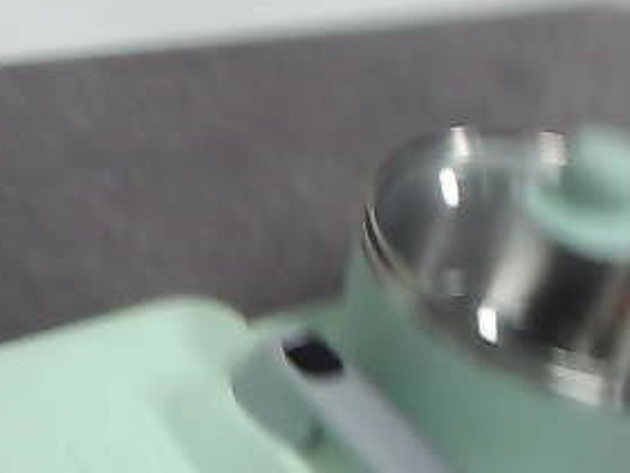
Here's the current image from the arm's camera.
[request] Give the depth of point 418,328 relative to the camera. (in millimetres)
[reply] Approx. 348 millimeters
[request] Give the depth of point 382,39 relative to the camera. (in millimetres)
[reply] Approx. 904 millimeters
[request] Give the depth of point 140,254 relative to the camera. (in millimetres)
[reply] Approx. 575 millimeters
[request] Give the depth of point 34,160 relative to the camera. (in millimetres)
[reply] Approx. 633 millimeters
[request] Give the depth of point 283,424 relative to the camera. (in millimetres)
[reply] Approx. 344 millimeters
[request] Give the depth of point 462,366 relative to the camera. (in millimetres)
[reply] Approx. 338 millimeters
